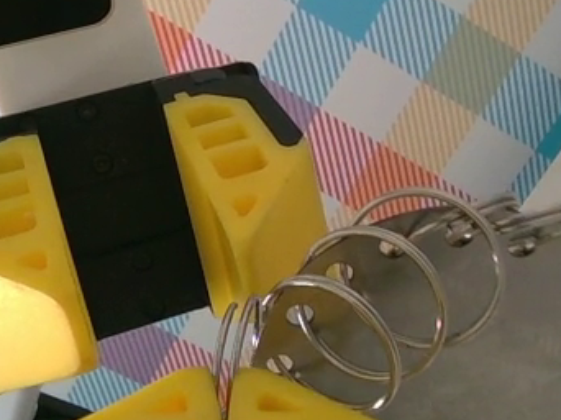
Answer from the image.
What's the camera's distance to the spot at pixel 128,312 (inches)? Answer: It's about 7.2 inches away.
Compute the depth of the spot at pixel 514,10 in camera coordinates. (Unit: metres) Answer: I'd estimate 0.764 metres.
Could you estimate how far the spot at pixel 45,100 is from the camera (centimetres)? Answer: I'd estimate 18.0 centimetres.
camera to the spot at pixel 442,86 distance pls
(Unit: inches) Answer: Roughly 30.8 inches from the viewpoint.
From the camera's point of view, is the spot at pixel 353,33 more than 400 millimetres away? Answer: yes
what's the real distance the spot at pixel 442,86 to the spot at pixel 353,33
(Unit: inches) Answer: Roughly 5.0 inches in a straight line.
